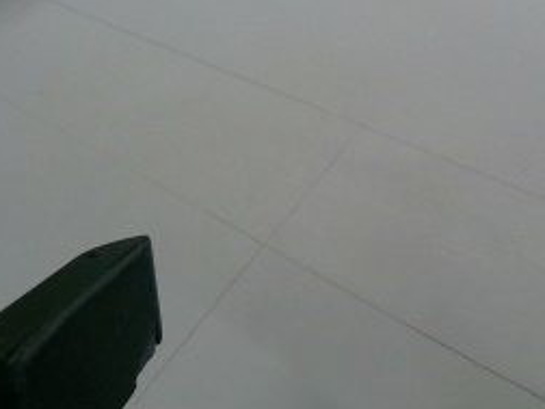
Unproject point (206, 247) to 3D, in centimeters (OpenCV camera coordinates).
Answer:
(-3.2, 2.2, 24.2)

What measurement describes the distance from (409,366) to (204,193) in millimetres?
141

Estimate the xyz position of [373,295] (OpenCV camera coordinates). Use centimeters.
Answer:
(4.6, 4.1, 20.8)

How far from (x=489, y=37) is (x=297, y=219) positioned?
0.600ft

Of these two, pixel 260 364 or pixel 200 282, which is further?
pixel 200 282

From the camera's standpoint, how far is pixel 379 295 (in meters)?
0.21

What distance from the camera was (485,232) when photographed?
0.21 m

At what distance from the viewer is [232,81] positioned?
0.31 metres

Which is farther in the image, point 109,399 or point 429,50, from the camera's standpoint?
point 429,50

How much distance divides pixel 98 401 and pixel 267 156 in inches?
8.12

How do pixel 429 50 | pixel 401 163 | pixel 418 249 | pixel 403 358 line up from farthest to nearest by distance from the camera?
1. pixel 429 50
2. pixel 401 163
3. pixel 418 249
4. pixel 403 358

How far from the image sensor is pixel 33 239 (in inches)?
10.52

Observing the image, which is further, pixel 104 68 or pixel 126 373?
pixel 104 68

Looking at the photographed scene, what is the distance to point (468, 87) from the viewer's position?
27.2cm

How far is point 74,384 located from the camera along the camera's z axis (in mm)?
68

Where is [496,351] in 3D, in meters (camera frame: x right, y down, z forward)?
(0.093, 0.061, 0.182)

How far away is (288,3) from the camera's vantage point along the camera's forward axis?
35.4 cm

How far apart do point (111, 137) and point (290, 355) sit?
17.9cm

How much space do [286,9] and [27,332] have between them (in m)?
0.33

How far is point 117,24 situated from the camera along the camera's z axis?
1.233 ft

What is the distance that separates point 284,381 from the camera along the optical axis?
195 millimetres

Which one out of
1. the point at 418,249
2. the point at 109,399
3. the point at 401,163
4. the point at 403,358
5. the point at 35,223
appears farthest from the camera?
the point at 35,223
